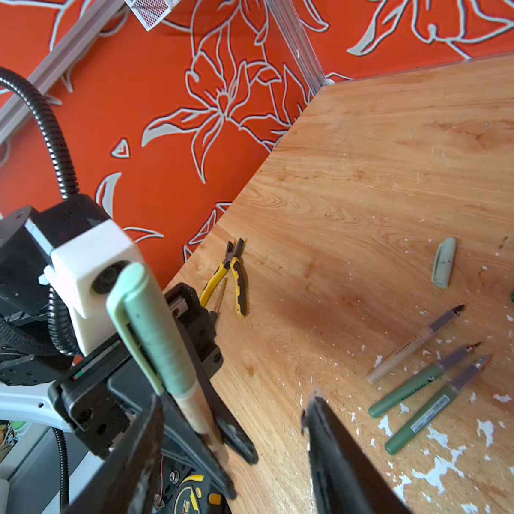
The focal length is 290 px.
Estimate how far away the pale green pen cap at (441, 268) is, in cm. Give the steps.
Real span ≈ 5.8 cm
Edges: (438, 287), (448, 238)
Apparent span = √((448 - 438)² + (287 - 238)²) = 50 px
Depth = focal length × real span / apparent span = 290 × 5.8 / 50 = 33.6 cm
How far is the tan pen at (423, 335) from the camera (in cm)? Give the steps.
Real span ≈ 12.3 cm
Edges: (368, 379), (464, 305)
Apparent span = √((464 - 368)² + (379 - 305)²) = 121 px
Depth = focal length × real span / apparent span = 290 × 12.3 / 121 = 29.5 cm
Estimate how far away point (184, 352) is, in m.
0.110
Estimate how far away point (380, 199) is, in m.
0.443
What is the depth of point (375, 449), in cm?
28.3
